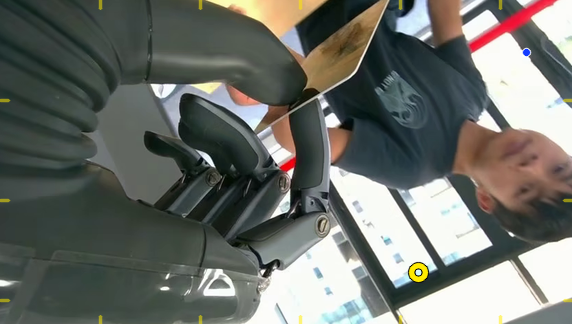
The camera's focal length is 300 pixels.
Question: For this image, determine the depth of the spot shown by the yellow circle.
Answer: 5.6 ft

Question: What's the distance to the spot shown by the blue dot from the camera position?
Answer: 5.3 ft

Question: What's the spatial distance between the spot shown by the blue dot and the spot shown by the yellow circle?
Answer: 4.5 ft

